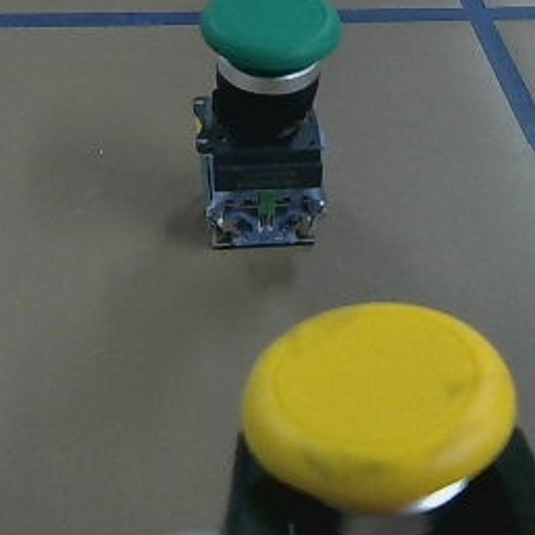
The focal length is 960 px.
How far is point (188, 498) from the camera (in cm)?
23.7
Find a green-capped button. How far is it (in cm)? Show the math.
Location: (269, 28)
Edge pixels: (202, 29), (340, 29)
Span in the image = 340 - 202 = 138 px
Physical span ≈ 3.7 cm
Distance = focal length × physical span / span in the image = 960 × 3.7 / 138 = 25.7 cm
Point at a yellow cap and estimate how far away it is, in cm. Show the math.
Location: (379, 402)
Edge pixels: (260, 461), (494, 348)
Span in the image = √((494 - 260)² + (461 - 348)²) = 260 px
Physical span ≈ 3.9 cm
Distance = focal length × physical span / span in the image = 960 × 3.9 / 260 = 14.4 cm
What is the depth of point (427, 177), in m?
0.33
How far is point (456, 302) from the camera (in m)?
0.29
